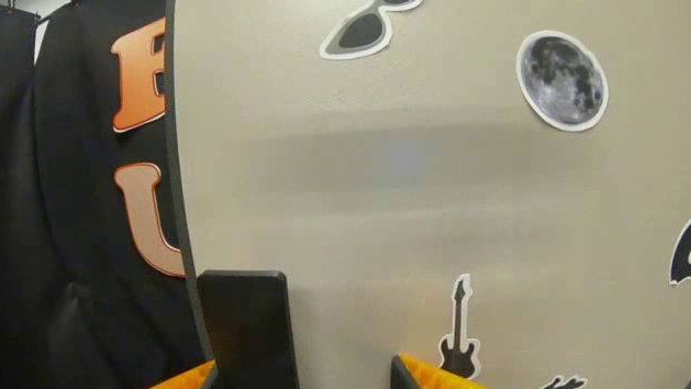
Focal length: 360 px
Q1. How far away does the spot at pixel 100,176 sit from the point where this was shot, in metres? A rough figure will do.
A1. 0.73

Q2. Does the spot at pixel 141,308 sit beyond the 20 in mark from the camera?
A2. yes

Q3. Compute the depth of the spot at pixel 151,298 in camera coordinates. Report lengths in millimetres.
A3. 742

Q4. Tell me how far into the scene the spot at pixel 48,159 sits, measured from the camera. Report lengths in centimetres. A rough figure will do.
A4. 71

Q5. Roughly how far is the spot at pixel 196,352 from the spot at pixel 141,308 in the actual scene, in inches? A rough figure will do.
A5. 7

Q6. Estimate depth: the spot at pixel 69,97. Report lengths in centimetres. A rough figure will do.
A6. 72

